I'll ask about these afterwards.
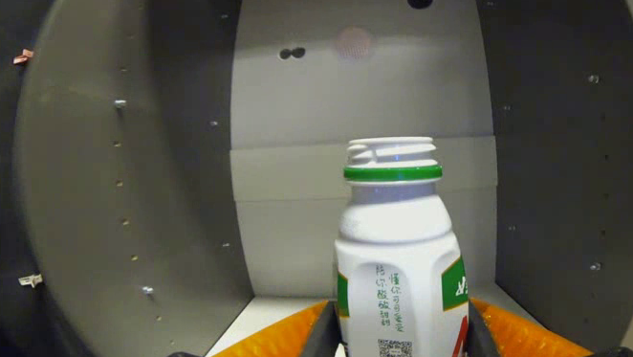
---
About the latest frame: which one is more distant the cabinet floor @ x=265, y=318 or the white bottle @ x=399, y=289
The cabinet floor.
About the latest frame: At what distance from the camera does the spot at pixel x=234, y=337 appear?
31.3 cm.
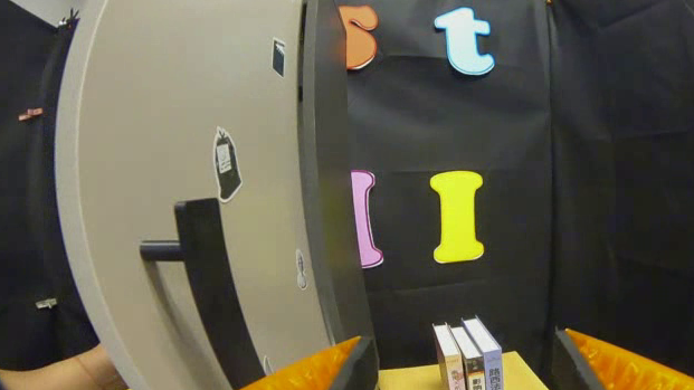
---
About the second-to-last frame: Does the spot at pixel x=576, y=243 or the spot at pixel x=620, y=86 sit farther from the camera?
The spot at pixel x=576, y=243.
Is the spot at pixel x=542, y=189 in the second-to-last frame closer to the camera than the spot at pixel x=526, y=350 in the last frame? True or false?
True.
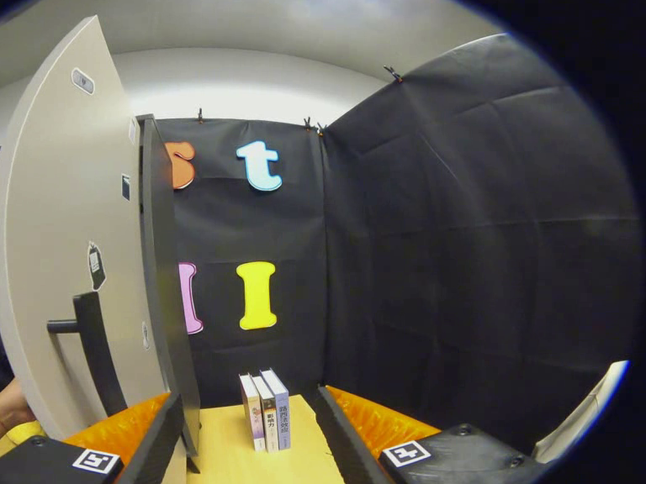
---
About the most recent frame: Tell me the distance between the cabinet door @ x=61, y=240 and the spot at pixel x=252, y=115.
131.5 cm.
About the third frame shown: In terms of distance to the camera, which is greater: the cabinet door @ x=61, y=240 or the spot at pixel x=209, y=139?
The spot at pixel x=209, y=139.
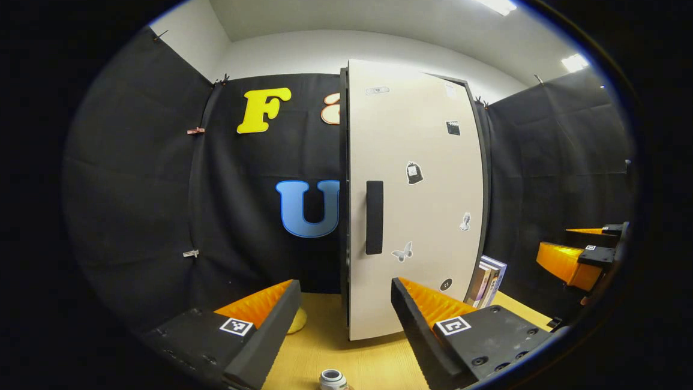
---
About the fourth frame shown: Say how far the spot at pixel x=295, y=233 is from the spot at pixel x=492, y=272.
84.8 cm.
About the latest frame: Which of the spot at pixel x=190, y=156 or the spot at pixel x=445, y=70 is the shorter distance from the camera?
The spot at pixel x=190, y=156.
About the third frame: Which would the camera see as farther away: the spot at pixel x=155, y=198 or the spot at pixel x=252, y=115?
The spot at pixel x=252, y=115.
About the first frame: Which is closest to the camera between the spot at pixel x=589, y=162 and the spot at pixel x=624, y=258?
The spot at pixel x=624, y=258.
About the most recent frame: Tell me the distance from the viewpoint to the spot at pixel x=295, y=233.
88.6 cm.
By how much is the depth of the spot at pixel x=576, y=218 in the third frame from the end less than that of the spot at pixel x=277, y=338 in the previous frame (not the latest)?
16.1 cm.
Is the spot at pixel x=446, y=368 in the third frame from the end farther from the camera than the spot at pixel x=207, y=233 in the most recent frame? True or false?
False.
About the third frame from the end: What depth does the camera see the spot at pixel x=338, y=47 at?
61.8 cm.
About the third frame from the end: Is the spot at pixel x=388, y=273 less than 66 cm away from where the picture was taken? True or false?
False.
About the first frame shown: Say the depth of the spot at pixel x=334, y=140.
38.7 cm.
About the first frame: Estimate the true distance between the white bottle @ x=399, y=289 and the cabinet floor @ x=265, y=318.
34.0 cm.
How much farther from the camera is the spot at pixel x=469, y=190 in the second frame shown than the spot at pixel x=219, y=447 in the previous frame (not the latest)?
54.4 cm.
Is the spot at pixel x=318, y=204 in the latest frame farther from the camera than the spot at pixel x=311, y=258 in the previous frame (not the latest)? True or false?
False.
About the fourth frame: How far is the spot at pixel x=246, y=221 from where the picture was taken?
86.4 cm.
